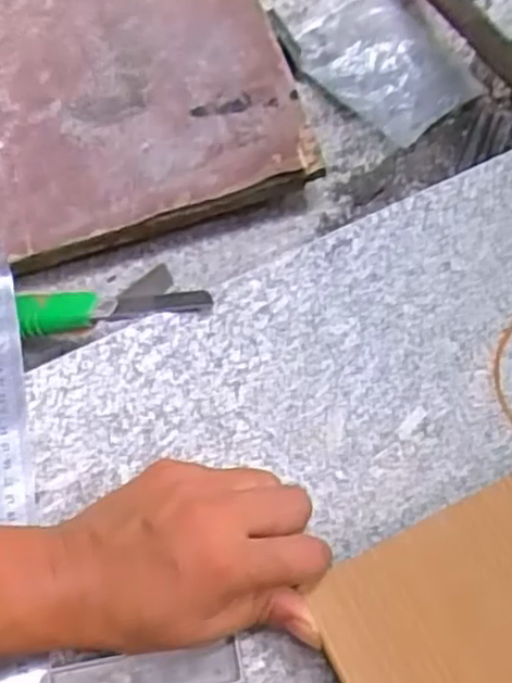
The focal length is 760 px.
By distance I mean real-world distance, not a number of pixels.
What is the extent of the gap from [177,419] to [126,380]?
0.04m

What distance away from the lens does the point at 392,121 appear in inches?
23.30

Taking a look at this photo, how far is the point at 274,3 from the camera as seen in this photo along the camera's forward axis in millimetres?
652

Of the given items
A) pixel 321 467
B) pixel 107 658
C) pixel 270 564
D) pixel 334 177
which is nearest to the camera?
pixel 270 564

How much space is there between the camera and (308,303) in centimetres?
45.7

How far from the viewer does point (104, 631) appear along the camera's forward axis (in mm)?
343

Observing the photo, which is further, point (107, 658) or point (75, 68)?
point (75, 68)

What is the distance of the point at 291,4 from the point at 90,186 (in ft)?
0.81

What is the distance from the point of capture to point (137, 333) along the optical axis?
17.86 inches

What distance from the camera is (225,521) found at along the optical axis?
13.83 inches

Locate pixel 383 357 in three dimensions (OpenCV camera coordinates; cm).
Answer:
(7.4, 1.0, 44.1)

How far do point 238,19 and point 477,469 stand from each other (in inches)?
15.03

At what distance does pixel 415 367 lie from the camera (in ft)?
1.43

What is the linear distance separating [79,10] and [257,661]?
0.49 m

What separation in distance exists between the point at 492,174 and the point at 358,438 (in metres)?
0.20

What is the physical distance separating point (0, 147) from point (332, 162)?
0.777ft

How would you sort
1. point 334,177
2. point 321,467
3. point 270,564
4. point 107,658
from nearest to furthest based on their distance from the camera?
point 270,564 → point 107,658 → point 321,467 → point 334,177

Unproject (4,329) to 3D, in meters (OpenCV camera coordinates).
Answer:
(-0.148, -0.006, 0.459)

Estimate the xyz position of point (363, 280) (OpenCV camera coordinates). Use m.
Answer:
(0.065, -0.036, 0.462)

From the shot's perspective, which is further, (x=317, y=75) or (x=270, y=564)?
(x=317, y=75)

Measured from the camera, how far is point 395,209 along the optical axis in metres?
0.48

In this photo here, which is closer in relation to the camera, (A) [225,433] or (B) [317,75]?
(A) [225,433]

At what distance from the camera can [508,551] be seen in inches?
14.27
